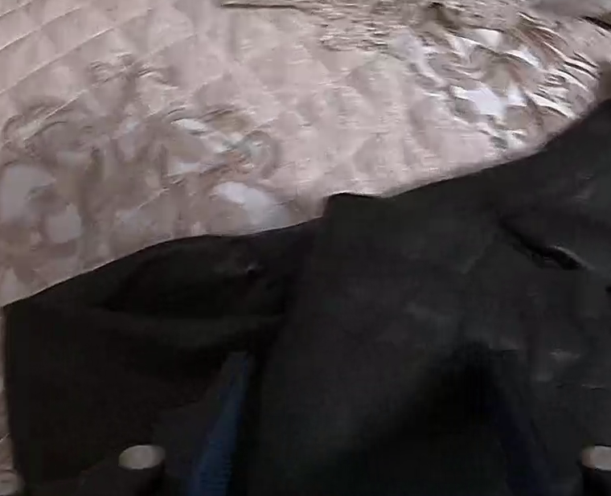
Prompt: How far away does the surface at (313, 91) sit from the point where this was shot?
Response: 0.186m

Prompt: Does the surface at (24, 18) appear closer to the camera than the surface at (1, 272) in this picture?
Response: Nope

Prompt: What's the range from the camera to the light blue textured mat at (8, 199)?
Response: The camera can't see the light blue textured mat from here.

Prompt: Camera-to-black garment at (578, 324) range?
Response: 0.133m

